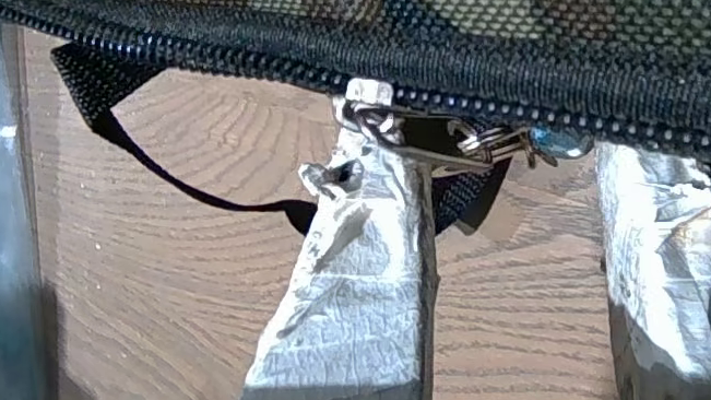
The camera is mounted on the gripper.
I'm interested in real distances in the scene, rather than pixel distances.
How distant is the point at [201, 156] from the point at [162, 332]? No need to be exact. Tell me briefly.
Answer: Approximately 113 millimetres.
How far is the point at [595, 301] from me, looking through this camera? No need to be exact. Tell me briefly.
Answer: About 245 millimetres from the camera.
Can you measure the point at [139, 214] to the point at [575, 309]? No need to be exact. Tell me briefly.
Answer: It's about 273 millimetres.
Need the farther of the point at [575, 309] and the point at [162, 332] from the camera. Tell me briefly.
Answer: It's the point at [162, 332].
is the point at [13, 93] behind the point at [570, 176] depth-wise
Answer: Yes
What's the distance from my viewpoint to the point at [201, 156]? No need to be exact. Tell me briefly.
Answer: Around 385 millimetres.
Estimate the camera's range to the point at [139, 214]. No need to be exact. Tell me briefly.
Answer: 432 millimetres.
